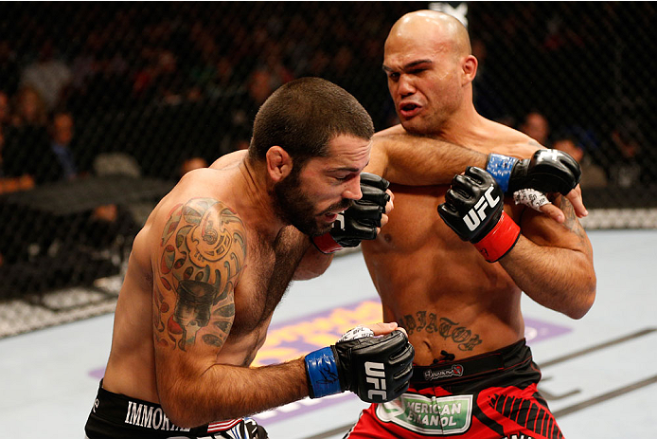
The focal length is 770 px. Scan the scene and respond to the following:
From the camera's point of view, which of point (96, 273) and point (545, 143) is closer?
point (96, 273)

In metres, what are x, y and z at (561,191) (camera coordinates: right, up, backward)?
(0.60, 0.07, -2.00)

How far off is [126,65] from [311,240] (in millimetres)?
4537

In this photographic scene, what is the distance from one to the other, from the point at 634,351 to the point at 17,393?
297 cm

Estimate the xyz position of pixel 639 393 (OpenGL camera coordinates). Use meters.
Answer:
(1.34, -0.74, -3.33)

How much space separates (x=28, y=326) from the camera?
15.1 feet

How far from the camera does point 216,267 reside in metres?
1.55

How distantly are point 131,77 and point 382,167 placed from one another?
440 centimetres

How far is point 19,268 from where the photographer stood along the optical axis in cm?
488

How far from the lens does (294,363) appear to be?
1.68 meters

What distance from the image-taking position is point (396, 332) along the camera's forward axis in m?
1.72

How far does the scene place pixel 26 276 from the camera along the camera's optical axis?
4848 millimetres

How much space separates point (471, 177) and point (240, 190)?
0.61 meters

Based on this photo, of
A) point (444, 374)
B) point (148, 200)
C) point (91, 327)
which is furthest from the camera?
point (148, 200)

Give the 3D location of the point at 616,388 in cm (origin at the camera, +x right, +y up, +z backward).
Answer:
(126, -74, -339)

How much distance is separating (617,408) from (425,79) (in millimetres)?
1842

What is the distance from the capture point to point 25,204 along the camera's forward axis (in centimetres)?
479

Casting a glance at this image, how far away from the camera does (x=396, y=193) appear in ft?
7.31

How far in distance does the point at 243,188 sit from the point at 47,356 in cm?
291

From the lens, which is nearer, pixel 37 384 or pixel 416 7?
pixel 37 384

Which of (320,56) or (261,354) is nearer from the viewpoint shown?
(261,354)

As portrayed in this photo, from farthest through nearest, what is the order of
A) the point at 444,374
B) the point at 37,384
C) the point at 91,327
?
the point at 91,327 → the point at 37,384 → the point at 444,374

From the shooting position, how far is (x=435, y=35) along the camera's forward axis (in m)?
2.18
